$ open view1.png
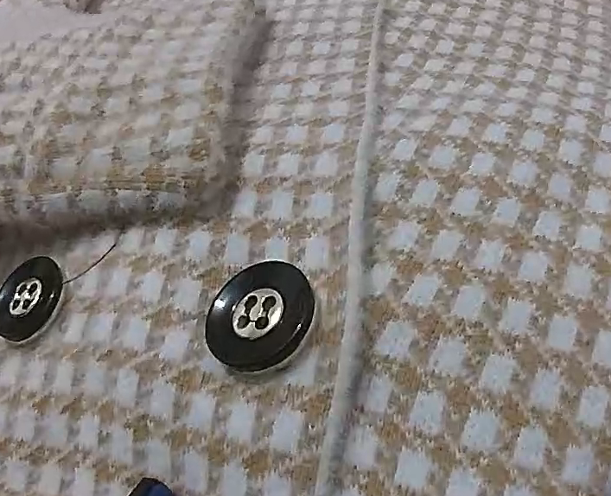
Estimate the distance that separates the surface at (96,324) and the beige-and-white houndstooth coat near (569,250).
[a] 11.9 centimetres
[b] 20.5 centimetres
a
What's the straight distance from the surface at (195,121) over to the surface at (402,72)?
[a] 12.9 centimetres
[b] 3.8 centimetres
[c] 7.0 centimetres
c
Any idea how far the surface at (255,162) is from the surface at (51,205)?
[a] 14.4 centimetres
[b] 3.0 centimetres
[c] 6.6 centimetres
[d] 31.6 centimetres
c
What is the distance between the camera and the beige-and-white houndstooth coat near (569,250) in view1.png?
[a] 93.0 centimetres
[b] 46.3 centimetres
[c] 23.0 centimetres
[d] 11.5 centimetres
d
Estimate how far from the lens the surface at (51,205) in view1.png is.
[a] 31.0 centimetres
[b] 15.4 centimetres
b
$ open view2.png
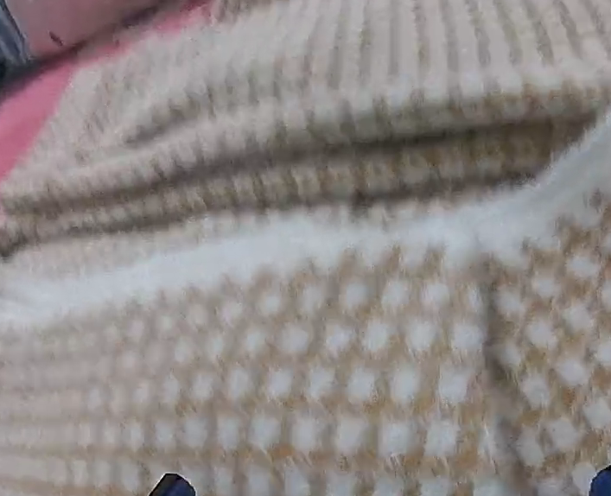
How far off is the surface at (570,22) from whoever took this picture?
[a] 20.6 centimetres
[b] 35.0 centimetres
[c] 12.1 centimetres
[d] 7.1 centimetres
a
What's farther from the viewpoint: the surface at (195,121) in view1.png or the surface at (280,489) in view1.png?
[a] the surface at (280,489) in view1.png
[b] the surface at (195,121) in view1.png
b
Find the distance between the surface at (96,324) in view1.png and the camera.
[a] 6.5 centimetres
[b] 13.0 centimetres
b
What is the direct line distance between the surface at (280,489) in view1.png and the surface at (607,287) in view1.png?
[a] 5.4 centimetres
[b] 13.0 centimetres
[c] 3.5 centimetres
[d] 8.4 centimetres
d
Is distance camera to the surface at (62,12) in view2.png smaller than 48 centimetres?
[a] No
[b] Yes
a
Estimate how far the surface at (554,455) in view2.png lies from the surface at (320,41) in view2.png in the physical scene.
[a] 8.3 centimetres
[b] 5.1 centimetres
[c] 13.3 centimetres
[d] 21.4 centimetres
d
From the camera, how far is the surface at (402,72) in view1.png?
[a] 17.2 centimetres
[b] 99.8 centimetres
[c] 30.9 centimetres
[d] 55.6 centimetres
a
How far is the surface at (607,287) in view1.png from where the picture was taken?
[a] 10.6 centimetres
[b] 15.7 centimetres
a
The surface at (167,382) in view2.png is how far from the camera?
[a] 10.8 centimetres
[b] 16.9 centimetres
b
